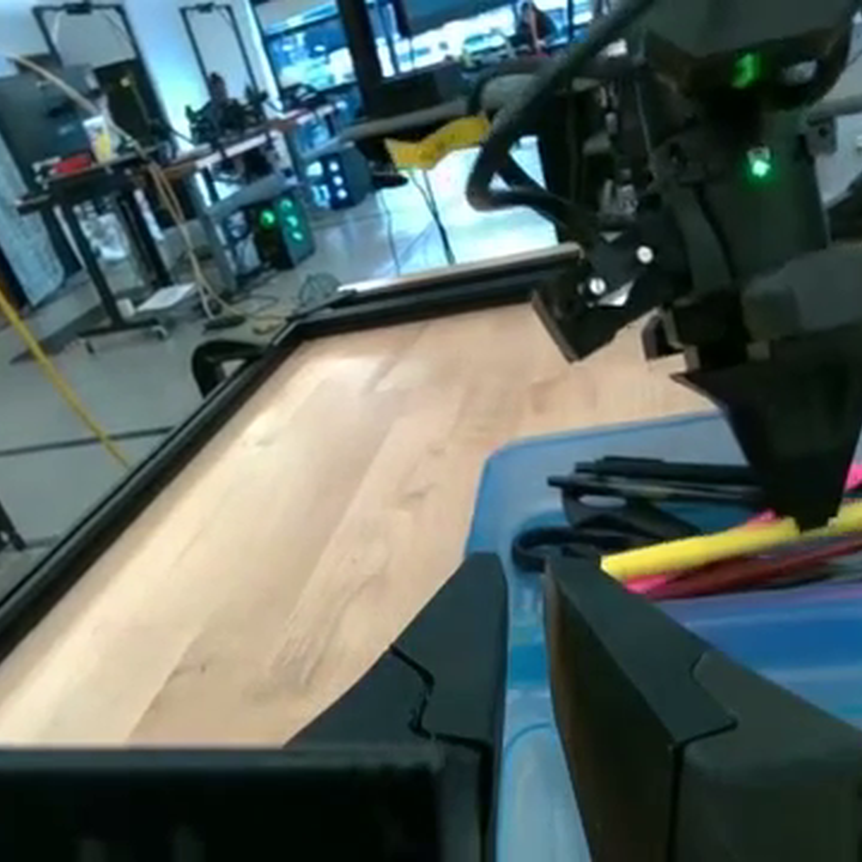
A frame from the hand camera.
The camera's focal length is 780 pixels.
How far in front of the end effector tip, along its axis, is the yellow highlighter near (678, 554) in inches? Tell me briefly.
Something like 7.2 inches.

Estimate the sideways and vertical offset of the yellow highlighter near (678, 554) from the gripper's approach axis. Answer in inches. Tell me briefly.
The gripper should go 3.3 inches right and 3.7 inches down.

